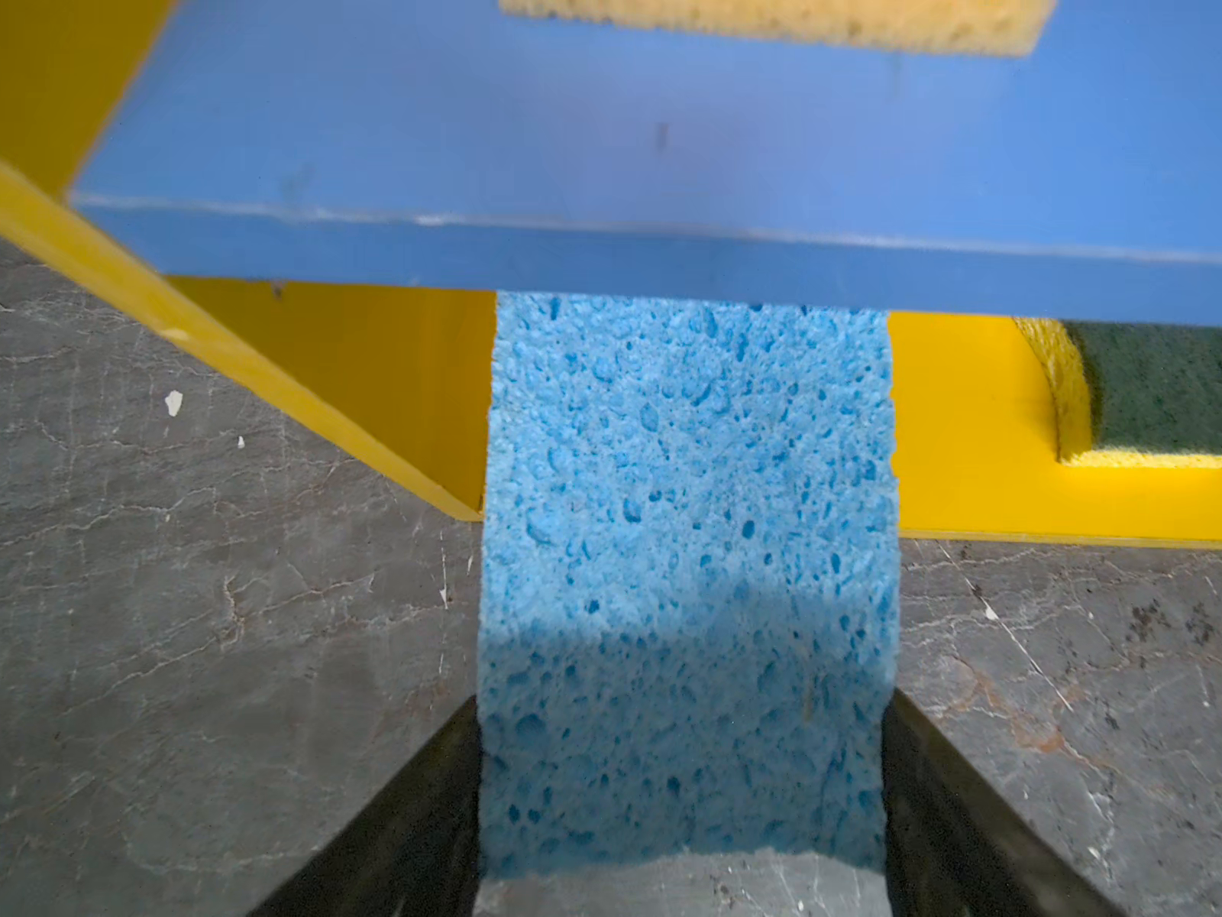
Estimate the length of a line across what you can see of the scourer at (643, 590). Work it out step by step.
Real span ≈ 6.8 cm
Endpoints: (482, 584), (897, 600)
Apparent span = √((897 − 482)² + (600 − 584)²) = 415 px
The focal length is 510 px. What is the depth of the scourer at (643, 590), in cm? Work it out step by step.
Depth = focal length × real span ÷ apparent span = 510 × 6.8 ÷ 415 = 8.4 cm
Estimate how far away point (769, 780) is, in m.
0.081
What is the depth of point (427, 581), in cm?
18.0
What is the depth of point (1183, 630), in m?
0.182
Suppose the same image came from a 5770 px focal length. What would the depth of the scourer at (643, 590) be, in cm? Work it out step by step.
Depth = focal length × real span ÷ apparent span = 5770 × 6.8 ÷ 415 = 94.5 cm
